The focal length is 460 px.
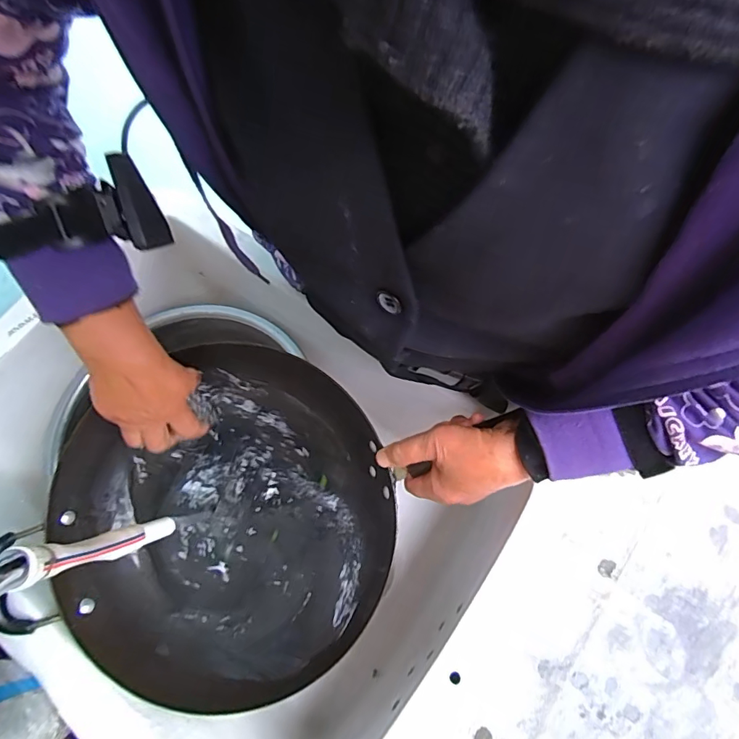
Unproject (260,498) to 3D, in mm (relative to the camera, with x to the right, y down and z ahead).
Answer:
(-114, 135, 483)

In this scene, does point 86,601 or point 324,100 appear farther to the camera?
point 86,601

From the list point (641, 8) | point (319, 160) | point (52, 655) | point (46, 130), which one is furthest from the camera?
point (52, 655)

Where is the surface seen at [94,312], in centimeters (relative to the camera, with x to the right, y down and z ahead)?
(-20.3, -4.2, 34.1)

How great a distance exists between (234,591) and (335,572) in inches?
4.19

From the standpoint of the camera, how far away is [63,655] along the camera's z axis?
412mm

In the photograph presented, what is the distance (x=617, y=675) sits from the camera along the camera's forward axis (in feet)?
1.37

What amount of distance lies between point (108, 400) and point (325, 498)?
0.22 metres

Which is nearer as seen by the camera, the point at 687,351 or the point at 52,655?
the point at 687,351

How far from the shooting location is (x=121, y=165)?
0.34 m

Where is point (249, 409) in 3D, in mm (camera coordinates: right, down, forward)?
(-128, 42, 491)

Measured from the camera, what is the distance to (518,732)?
1.328ft

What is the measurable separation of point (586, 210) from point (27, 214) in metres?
0.34

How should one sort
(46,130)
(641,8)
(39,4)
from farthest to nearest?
(46,130) > (39,4) > (641,8)

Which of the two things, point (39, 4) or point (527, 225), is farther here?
point (39, 4)

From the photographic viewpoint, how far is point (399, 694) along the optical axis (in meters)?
0.39

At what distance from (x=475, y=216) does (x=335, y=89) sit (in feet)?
0.18

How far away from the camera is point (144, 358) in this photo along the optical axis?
0.38 metres

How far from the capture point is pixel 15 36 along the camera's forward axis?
0.24 metres

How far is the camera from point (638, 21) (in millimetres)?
88

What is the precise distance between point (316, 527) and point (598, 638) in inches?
11.17

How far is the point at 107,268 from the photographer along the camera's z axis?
1.124 feet

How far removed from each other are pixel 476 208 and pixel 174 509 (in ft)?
1.48
